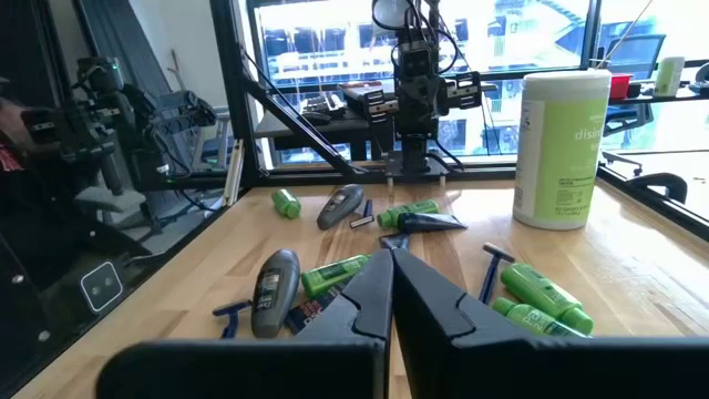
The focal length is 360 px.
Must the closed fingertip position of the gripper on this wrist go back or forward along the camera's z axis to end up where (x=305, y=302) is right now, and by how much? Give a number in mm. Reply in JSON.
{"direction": "forward", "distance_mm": 268}

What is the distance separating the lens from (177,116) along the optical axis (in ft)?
2.637

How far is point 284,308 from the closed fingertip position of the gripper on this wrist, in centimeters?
27.3

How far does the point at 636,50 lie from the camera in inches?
115.01

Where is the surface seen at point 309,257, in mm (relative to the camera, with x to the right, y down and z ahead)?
(-70, 79, 483)

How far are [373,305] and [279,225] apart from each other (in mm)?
538

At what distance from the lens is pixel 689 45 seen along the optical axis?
9.787 feet

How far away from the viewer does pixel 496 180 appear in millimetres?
722

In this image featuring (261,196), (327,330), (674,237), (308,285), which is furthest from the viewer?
(261,196)

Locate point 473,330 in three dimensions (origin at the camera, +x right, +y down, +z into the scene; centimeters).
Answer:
(1.9, 2.2, 5.9)

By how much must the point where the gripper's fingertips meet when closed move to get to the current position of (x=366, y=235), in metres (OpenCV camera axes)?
(-0.004, 0.036, 0.427)

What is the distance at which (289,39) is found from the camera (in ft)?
11.003

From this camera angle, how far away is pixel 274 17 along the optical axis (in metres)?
3.304

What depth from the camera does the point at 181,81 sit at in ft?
10.102

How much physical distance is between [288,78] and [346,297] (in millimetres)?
3671

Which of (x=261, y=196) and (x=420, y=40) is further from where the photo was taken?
(x=261, y=196)

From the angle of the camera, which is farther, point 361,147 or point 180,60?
point 180,60

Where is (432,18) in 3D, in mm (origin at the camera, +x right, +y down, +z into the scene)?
(128, -326, 643)

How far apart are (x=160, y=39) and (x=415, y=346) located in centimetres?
370.3

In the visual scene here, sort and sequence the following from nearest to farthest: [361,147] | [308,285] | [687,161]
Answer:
1. [308,285]
2. [361,147]
3. [687,161]

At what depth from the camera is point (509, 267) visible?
0.391 m

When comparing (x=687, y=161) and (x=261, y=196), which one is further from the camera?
(x=687, y=161)

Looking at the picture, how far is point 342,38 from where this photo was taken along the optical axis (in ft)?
10.799

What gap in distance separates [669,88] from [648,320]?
232.5 cm

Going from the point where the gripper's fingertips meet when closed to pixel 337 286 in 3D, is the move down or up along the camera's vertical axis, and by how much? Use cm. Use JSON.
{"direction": "down", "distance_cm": 7.7}

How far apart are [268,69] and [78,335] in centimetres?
346.6

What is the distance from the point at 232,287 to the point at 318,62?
328.2 cm
